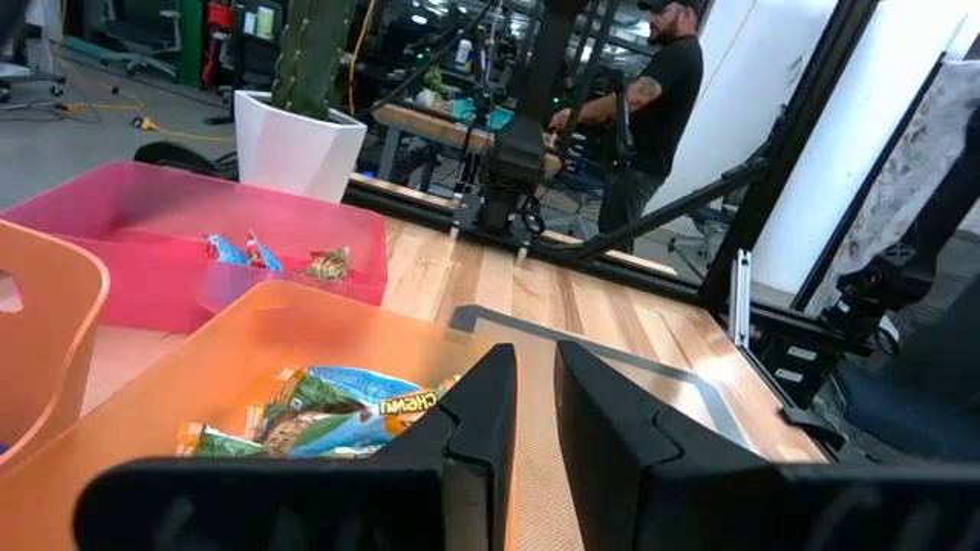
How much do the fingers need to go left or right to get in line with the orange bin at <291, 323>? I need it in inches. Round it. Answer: left 6 inches
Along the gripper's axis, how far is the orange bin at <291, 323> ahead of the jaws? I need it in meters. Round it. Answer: roughly 0.23 meters
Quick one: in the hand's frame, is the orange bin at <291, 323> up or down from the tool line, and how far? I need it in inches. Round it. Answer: down 4 inches
